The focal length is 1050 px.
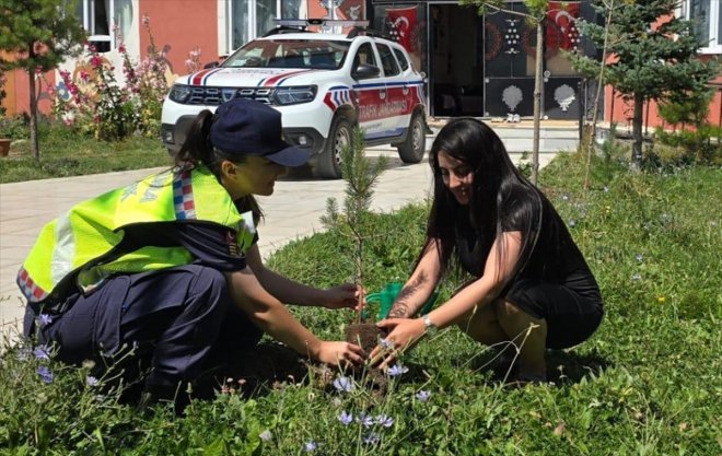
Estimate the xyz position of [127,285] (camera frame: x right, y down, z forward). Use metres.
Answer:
(-0.75, 0.19, 3.38)

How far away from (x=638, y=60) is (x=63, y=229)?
8.68 metres

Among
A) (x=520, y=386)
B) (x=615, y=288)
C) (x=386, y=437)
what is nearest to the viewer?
(x=386, y=437)

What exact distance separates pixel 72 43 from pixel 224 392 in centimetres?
992

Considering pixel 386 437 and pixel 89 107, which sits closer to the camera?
pixel 386 437

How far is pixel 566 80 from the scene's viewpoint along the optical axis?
1833cm

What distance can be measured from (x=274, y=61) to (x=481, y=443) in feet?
32.6

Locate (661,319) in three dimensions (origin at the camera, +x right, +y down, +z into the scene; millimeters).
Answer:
(1407, 431, 4941)

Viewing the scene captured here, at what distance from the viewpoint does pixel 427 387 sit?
12.2 ft

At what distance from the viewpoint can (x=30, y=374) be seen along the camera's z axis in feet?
9.95

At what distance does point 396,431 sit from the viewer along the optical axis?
3.12 m

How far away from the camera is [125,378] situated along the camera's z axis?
355 cm

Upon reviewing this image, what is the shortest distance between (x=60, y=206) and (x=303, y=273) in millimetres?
4348

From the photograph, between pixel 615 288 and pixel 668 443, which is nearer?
pixel 668 443

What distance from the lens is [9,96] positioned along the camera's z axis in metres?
19.8

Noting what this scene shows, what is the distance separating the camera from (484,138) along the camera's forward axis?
3717 millimetres

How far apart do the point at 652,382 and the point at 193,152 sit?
6.15 feet

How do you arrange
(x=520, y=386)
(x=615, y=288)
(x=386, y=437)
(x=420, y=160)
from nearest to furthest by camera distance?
(x=386, y=437)
(x=520, y=386)
(x=615, y=288)
(x=420, y=160)

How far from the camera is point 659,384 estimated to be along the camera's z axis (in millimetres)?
3908

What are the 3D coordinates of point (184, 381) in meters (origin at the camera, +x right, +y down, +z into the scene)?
(-0.58, 0.50, 3.46)

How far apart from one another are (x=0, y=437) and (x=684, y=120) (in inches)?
496

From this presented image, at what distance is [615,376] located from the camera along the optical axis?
13.0ft
